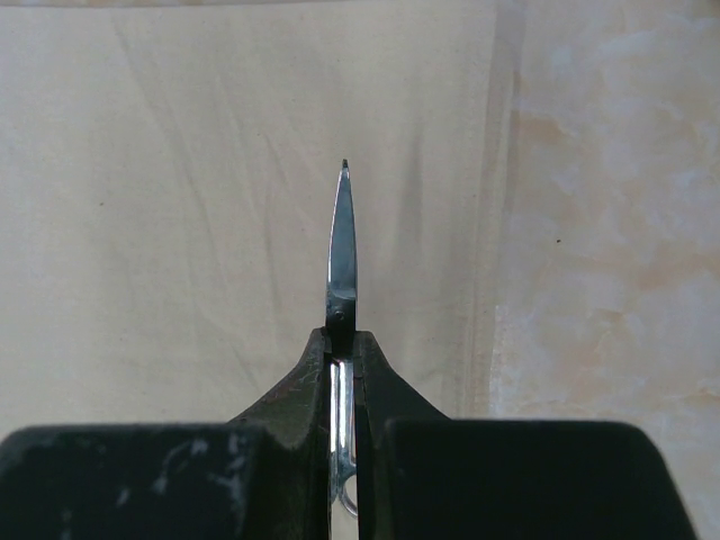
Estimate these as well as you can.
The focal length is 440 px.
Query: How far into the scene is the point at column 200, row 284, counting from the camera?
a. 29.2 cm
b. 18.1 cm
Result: b
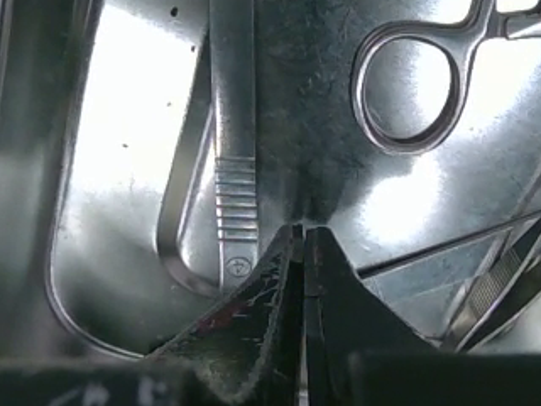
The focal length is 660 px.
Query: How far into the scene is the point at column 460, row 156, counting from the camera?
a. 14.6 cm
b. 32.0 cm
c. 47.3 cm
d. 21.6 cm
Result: a
